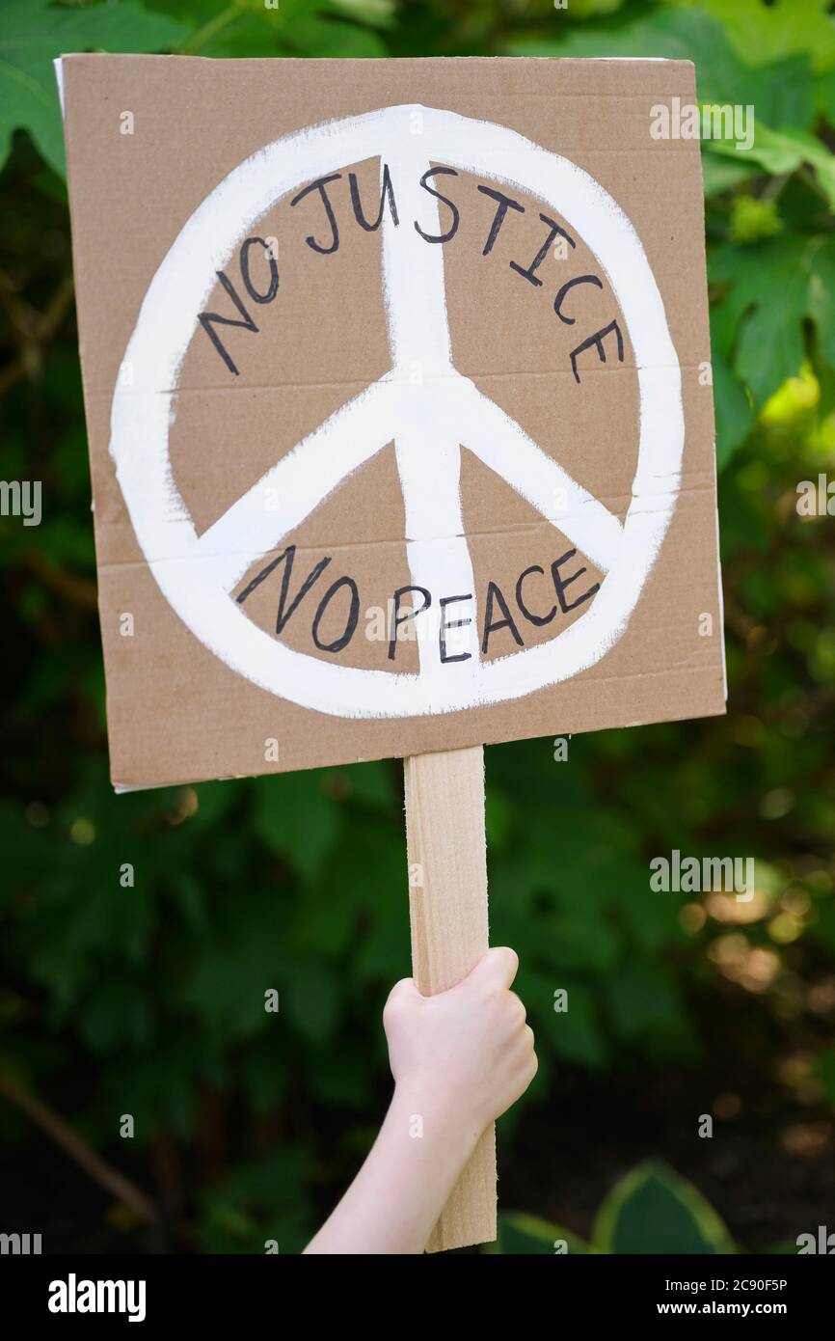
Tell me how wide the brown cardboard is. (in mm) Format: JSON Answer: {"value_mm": 395}
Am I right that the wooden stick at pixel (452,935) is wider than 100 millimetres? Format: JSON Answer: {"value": false}
